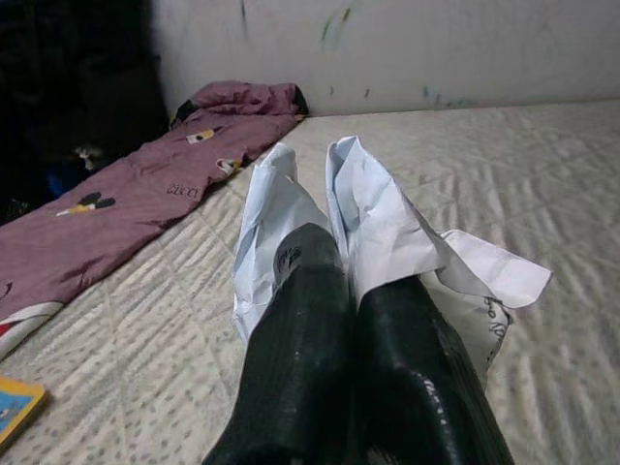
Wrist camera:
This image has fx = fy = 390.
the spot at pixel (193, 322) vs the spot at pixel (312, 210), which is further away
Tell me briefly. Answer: The more distant is the spot at pixel (193, 322).
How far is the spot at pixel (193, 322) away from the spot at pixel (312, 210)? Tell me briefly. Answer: About 439mm, straight-line.
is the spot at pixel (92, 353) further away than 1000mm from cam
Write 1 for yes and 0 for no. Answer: 0
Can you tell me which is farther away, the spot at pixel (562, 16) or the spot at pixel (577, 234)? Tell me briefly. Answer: The spot at pixel (562, 16) sits farther back.
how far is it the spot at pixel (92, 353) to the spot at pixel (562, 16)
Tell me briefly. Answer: About 1298mm apart.
